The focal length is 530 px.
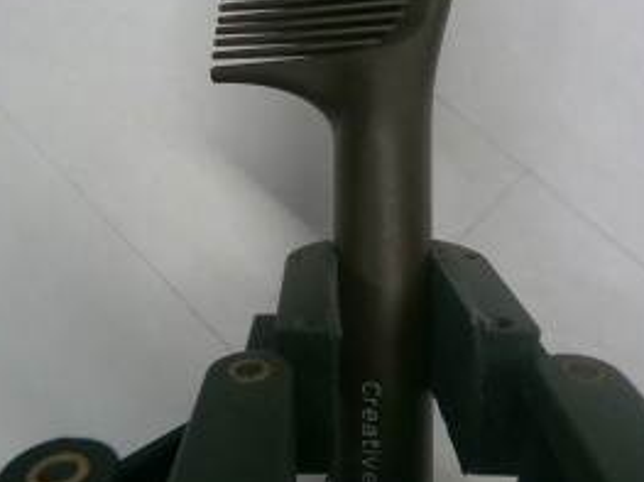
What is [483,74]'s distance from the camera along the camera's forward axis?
0.155 metres

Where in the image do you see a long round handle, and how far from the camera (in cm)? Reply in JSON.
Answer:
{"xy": [383, 272], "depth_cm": 8.7}

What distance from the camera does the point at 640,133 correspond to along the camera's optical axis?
147 mm

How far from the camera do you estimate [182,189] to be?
0.507ft

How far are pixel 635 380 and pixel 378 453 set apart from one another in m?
0.086

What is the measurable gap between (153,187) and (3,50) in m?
0.070

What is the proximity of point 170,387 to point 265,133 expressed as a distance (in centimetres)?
7.6

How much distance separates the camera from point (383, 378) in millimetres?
85

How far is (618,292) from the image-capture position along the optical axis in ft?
0.450

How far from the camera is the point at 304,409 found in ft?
0.238

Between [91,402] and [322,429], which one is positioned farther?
[91,402]

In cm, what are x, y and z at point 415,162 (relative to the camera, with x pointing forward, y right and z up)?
(8.9, 1.6, 1.3)

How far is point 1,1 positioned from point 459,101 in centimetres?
14.9

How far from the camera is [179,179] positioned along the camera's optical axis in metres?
0.155

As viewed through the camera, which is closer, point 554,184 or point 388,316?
point 388,316

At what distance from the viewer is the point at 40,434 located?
142mm

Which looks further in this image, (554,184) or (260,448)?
(554,184)

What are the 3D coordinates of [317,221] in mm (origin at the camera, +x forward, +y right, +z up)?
(149, -1, 5)
